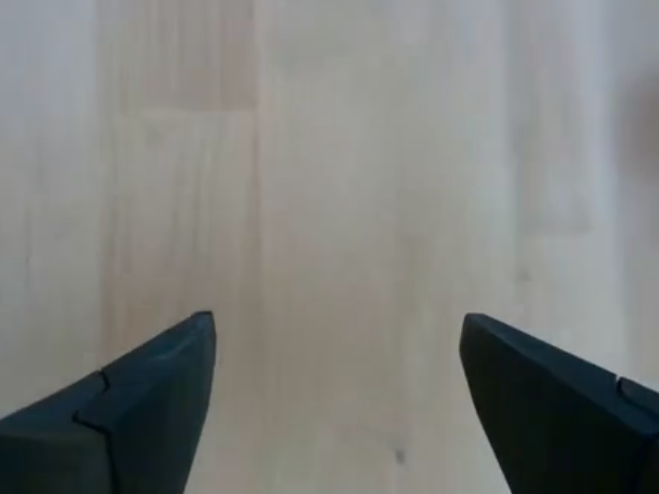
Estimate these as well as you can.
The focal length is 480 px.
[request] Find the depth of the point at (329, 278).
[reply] ~15.6 cm
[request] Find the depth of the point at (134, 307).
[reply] ~13.4 cm
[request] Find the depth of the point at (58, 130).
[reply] ~12.9 cm
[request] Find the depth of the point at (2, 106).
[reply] ~12.4 cm
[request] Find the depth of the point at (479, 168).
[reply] ~17.8 cm
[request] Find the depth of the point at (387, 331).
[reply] ~16.2 cm
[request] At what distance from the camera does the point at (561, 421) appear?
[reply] ~7.1 cm
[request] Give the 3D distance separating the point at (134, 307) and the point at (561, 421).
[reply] ~11.0 cm
